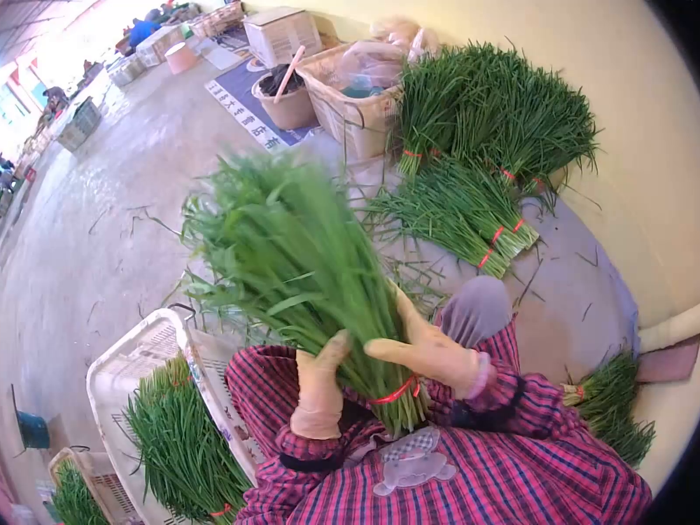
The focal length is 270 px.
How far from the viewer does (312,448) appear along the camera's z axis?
26.6 cm

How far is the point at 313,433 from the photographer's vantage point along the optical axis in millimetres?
273

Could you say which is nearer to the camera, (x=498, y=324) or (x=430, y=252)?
(x=498, y=324)

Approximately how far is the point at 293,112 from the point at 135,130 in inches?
64.39

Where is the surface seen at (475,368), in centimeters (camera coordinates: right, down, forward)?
(14.1, 11.7, 25.9)

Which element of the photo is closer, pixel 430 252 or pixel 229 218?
pixel 229 218

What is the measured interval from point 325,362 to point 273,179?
232 millimetres

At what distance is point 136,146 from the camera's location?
1434 mm

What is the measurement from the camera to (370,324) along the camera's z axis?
0.27 meters

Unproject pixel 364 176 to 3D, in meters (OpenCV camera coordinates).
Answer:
(0.062, -0.336, 1.019)

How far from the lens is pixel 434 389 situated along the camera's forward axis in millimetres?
411

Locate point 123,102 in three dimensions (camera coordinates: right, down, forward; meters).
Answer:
(-2.733, -2.006, 1.968)

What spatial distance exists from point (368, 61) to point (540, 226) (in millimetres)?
973

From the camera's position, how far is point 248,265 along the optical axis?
27.6 cm

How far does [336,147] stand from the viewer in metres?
1.10

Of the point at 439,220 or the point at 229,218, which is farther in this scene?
the point at 439,220

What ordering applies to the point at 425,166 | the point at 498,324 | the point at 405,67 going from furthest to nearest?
the point at 425,166, the point at 405,67, the point at 498,324

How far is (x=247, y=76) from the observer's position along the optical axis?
148.2 centimetres

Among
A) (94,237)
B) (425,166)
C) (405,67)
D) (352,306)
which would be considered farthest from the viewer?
(94,237)

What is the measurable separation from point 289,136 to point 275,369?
1.14m

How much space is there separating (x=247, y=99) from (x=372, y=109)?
3.281 feet

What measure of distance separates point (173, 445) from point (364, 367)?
1.880 feet

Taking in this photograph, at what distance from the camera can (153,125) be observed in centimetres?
148.8
